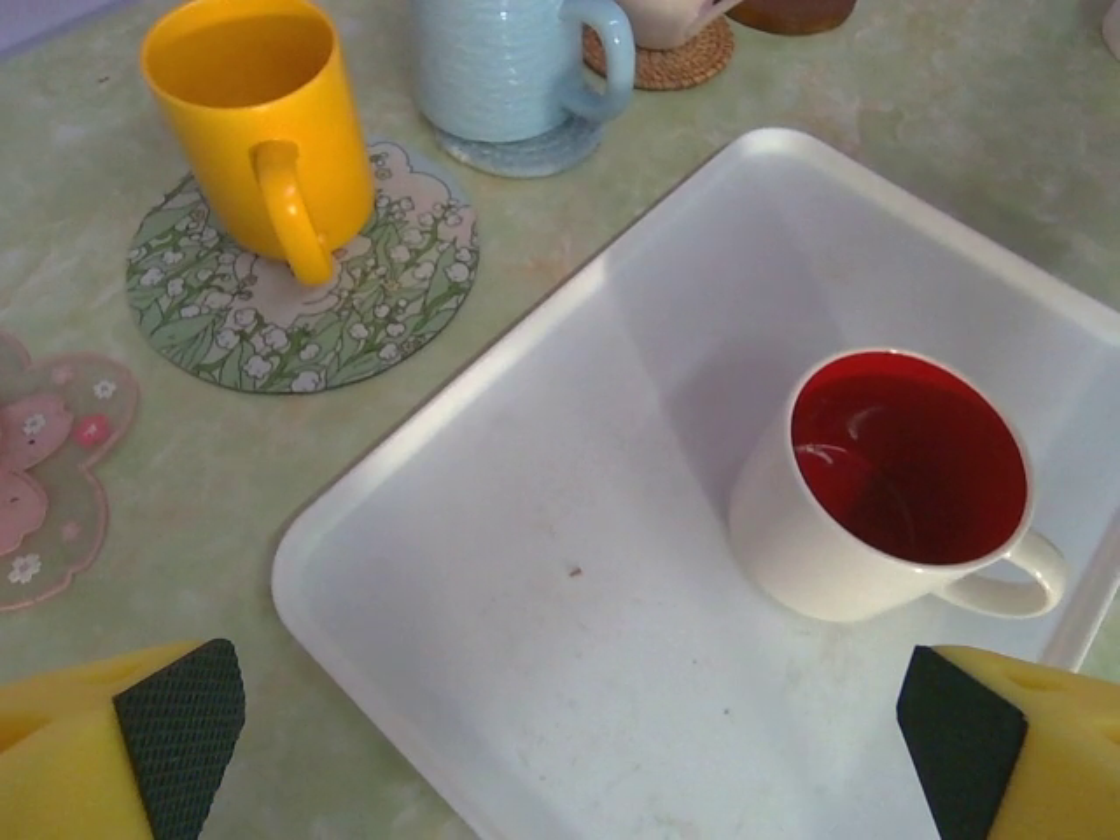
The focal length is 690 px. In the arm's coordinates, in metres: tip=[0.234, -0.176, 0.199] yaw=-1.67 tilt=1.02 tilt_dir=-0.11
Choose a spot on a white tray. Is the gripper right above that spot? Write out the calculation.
White tray: at (515, 585)
Going straight down, the gripper lands at: (553, 739)
Error right in the picture ≈ -0.018 m
Error up in the picture ≈ 0.058 m
Picture right, in the arm's axes = (cos(yaw), sin(yaw)) = (cos(-1.67), sin(-1.67)) = (-0.099, -0.995)
Picture up, in the arm's axes = (-sin(yaw), cos(yaw)) = (0.995, -0.099)
Move = error right * picture right + error up * picture up = -0.018 * (-0.099, -0.995) + 0.058 * (0.995, -0.099) = (0.059, 0.012) m
New position = tip + move = (0.234, -0.176) + (0.059, 0.012) = (0.293, -0.164) m
Length of the move = sqrt(0.059^2 + 0.012^2) = 0.060 m
Lined up (within 0.02 m)? 0.060 >= 0.02, so no
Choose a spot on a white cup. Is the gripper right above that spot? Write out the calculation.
White cup: at (884, 489)
Going straight down, the gripper lands at: (553, 739)
Error right in the picture ≈ 0.141 m
Error up in the picture ≈ 0.100 m
Picture right, in the arm's axes = (cos(yaw), sin(yaw)) = (cos(-1.67), sin(-1.67)) = (-0.099, -0.995)
Picture up, in the arm's axes = (-sin(yaw), cos(yaw)) = (0.995, -0.099)
Move = error right * picture right + error up * picture up = 0.141 * (-0.099, -0.995) + 0.100 * (0.995, -0.099) = (0.086, -0.150) m
New position = tip + move = (0.234, -0.176) + (0.086, -0.150) = (0.320, -0.326) m
Length of the move = sqrt(0.086^2 + (-0.150)^2) = 0.173 m
Lined up (within 0.02 m)? 0.173 >= 0.02, so no
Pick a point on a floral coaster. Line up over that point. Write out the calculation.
Floral coaster: at (223, 310)
Going straight down, the gripper lands at: (553, 739)
Error right in the picture ≈ -0.170 m
Error up in the picture ≈ 0.189 m
Picture right, in the arm's axes = (cos(yaw), sin(yaw)) = (cos(-1.67), sin(-1.67)) = (-0.099, -0.995)
Picture up, in the arm's axes = (-sin(yaw), cos(yaw)) = (0.995, -0.099)
Move = error right * picture right + error up * picture up = -0.170 * (-0.099, -0.995) + 0.189 * (0.995, -0.099) = (0.205, 0.150) m
New position = tip + move = (0.234, -0.176) + (0.205, 0.150) = (0.439, -0.026) m
Length of the move = sqrt(0.205^2 + 0.150^2) = 0.254 m
Already lined up (within 0.02 m)? 0.254 >= 0.02, so no
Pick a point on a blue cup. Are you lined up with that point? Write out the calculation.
Blue cup: at (496, 62)
Going straight down, the gripper lands at: (553, 739)
Error right in the picture ≈ -0.038 m
Error up in the picture ≈ 0.311 m
Picture right, in the arm's axes = (cos(yaw), sin(yaw)) = (cos(-1.67), sin(-1.67)) = (-0.099, -0.995)
Picture up, in the arm's axes = (-sin(yaw), cos(yaw)) = (0.995, -0.099)
Move = error right * picture right + error up * picture up = -0.038 * (-0.099, -0.995) + 0.311 * (0.995, -0.099) = (0.313, 0.007) m
New position = tip + move = (0.234, -0.176) + (0.313, 0.007) = (0.547, -0.169) m
Length of the move = sqrt(0.313^2 + 0.007^2) = 0.313 m
Lined up (within 0.02 m)? 0.313 >= 0.02, so no
